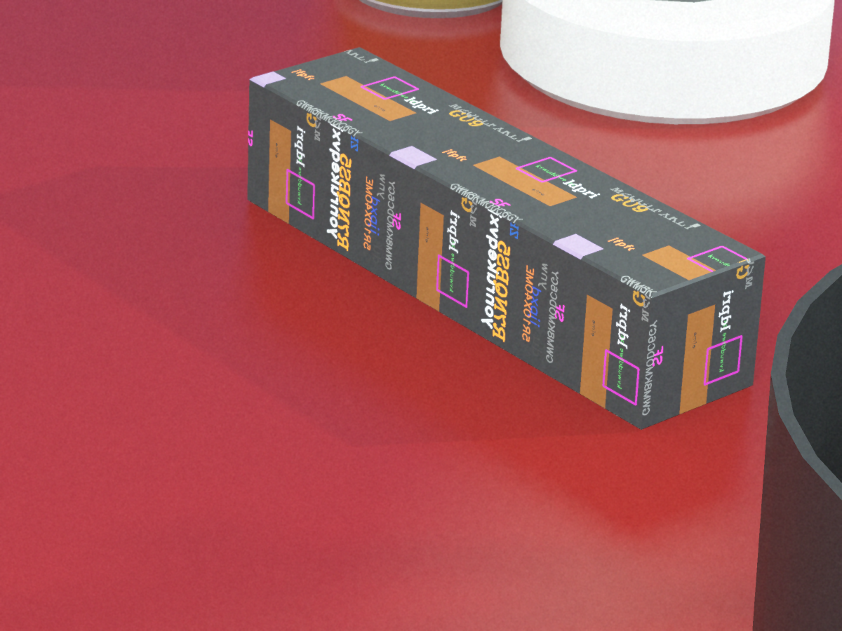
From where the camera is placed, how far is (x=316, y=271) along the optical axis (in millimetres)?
973

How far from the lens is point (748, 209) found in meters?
1.022

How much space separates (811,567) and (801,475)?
19mm

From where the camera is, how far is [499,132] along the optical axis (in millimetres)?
965

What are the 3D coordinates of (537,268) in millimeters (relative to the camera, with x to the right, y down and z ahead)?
(32, -13, 911)

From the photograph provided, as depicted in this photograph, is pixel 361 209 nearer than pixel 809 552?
No

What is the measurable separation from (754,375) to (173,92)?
0.252 meters

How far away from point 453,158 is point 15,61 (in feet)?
0.705

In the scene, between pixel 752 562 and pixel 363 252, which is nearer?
pixel 752 562

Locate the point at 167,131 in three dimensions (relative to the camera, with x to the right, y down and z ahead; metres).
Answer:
(-0.081, -0.059, 1.056)

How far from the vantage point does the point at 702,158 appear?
1.054 m

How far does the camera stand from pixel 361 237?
38.23 inches

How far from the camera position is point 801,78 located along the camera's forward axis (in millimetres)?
1088

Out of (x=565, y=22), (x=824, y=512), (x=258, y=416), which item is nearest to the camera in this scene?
(x=824, y=512)

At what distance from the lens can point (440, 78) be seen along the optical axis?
1.103 metres

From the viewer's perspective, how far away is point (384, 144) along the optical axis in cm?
95.4

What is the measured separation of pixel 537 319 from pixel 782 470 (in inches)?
9.96
